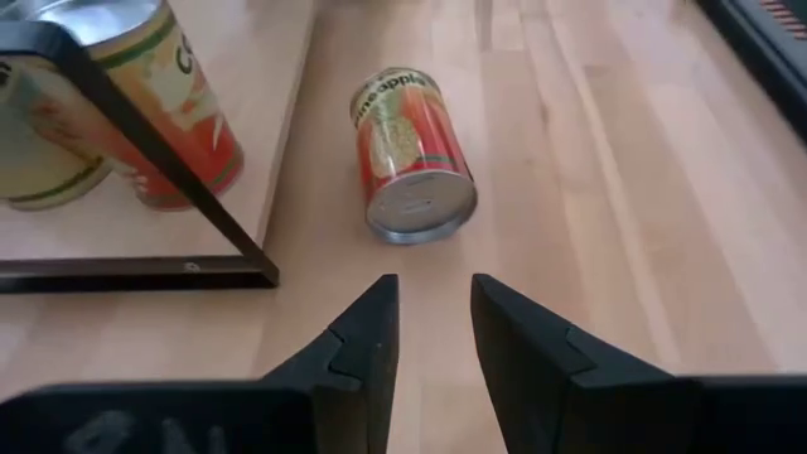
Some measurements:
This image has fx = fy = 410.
If the hand keeps moving straight where it points, how far until the fingertips are level with the corn can at (x=54, y=165)? Round it.

13 cm.

Whether the corn can at (x=54, y=165) is to the gripper's right. Reply YES or NO.

NO.

